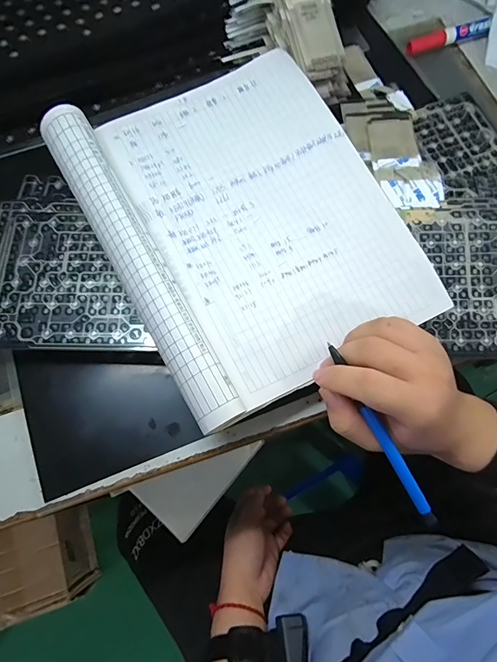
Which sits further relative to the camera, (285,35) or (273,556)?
(273,556)

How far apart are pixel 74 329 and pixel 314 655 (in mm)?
408

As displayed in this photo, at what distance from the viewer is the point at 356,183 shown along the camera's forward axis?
1.072 ft

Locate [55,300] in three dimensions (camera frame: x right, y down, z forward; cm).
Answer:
(-16.0, -2.5, 31.9)

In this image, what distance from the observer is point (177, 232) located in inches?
12.47

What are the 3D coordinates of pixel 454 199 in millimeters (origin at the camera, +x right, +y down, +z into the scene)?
(181, -115, 335)

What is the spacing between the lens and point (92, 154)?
30.7cm

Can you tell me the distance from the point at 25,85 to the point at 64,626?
1.18 metres

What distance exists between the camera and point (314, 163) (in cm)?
33.9

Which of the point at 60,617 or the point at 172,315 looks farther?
the point at 60,617

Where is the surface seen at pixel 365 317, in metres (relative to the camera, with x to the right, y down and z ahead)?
(0.093, -0.011, 0.303)

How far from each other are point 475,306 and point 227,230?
212mm

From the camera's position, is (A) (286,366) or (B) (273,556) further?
(B) (273,556)

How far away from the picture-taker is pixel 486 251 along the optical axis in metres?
0.31

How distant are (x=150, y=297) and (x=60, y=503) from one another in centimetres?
17.7

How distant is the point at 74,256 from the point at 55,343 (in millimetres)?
77

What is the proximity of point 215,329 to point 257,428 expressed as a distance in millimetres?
88

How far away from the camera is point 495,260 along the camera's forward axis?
1.020ft

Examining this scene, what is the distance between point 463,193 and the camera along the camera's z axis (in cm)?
34.6

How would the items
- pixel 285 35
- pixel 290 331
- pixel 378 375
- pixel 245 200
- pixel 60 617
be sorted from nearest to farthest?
pixel 378 375 → pixel 290 331 → pixel 245 200 → pixel 285 35 → pixel 60 617

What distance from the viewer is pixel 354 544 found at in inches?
21.53

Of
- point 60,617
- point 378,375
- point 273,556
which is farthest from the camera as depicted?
point 60,617

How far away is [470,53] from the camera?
1.440ft
